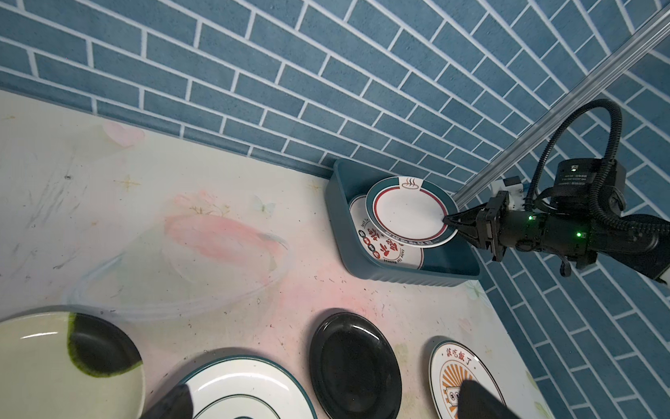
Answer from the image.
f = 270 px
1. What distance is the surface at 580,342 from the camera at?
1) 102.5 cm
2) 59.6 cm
2) 59.6 cm
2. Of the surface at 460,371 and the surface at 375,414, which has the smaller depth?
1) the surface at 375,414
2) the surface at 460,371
1) the surface at 375,414
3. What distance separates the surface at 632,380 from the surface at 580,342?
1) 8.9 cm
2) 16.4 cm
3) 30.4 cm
1) 8.9 cm
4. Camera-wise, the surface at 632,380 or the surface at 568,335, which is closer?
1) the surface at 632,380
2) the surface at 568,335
1) the surface at 632,380
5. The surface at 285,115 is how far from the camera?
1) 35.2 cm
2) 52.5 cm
2) 52.5 cm
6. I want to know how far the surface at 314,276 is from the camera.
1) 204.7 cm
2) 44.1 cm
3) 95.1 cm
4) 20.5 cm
2) 44.1 cm
